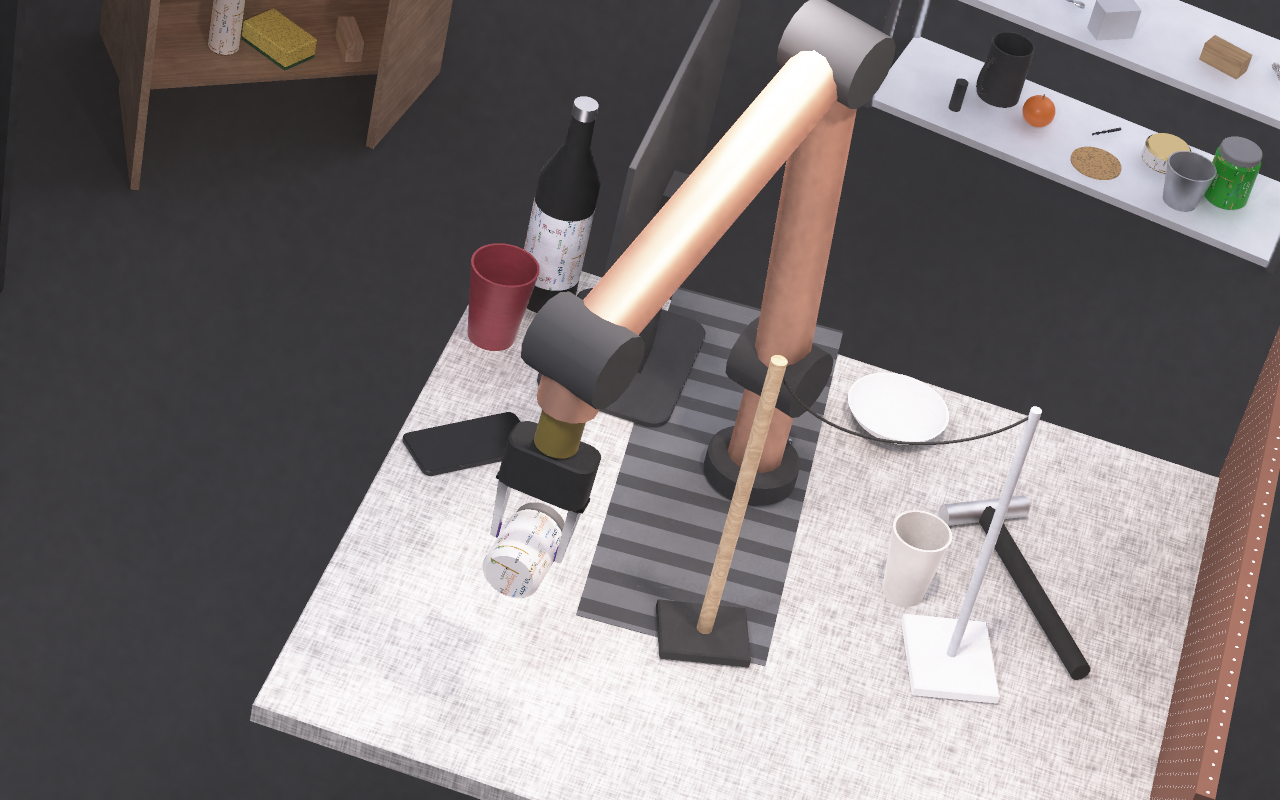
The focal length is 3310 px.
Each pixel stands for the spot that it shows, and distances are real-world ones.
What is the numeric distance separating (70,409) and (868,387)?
4.612 ft

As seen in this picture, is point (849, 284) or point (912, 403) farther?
point (849, 284)

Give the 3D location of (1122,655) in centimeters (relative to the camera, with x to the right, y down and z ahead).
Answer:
(56.4, 29.9, 387.7)

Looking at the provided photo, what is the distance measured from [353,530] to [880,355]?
1795mm

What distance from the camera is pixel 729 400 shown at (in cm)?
409.4

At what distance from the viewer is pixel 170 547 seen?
15.679 ft

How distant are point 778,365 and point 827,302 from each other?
202.1cm

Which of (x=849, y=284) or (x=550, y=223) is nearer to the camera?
(x=550, y=223)

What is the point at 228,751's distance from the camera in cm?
450.3

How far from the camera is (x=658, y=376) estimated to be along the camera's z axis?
4087mm

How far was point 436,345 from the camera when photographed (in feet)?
17.16

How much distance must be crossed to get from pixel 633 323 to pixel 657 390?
2.289 ft

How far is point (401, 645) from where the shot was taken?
366.9cm

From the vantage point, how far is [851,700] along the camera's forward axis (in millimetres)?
3736

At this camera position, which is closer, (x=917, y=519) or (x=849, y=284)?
(x=917, y=519)

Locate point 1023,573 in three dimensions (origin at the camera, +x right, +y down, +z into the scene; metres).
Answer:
(0.453, 0.205, 3.917)

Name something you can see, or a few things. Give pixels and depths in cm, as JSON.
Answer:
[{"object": "phone", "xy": [460, 443], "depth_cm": 392.9}, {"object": "bottle", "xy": [564, 209], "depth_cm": 404.7}]

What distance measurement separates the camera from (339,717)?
357.0 centimetres
